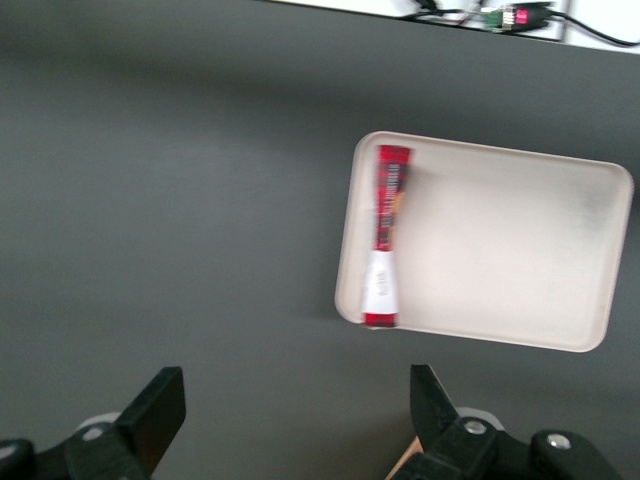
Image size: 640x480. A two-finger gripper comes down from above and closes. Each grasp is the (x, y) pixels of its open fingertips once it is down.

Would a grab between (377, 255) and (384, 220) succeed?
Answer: No

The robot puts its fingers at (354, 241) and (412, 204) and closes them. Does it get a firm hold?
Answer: Yes

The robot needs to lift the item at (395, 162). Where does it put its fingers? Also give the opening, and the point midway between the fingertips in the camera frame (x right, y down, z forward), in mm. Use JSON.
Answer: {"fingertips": [[363, 236], [398, 239]], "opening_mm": 43, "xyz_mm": [70, -8, 467]}

